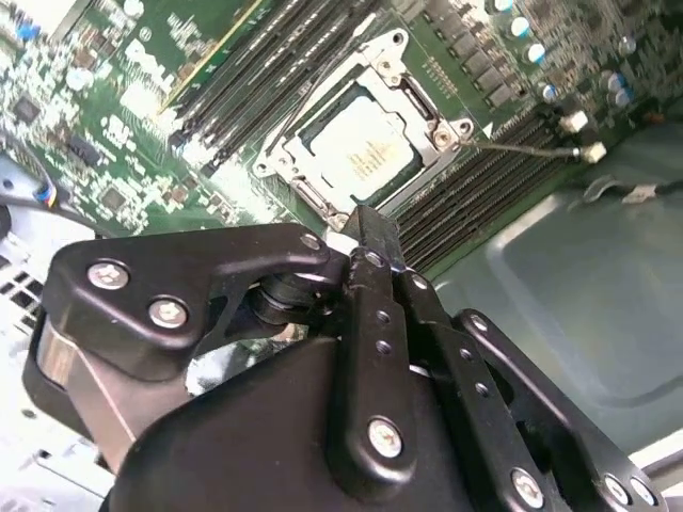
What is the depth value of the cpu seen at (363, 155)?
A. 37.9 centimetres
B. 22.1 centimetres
B.
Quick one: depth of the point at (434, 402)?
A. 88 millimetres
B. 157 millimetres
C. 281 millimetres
A.
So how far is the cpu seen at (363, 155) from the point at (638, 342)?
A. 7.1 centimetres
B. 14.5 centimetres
B.
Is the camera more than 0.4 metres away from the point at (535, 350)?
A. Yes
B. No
B.
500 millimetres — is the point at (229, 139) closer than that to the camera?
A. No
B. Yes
B.
